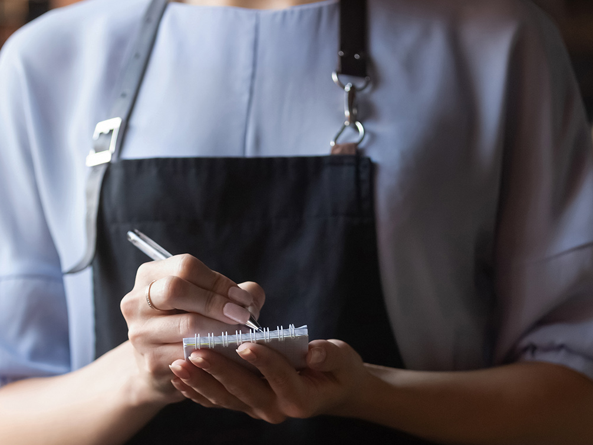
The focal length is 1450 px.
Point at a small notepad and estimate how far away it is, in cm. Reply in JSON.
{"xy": [264, 336], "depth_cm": 89.1}
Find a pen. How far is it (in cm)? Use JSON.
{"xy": [162, 254], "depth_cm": 98.8}
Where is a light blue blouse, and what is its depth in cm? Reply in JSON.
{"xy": [277, 93], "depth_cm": 105.8}
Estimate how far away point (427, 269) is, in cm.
105.2
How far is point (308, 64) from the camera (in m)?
1.069
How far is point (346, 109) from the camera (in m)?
1.051
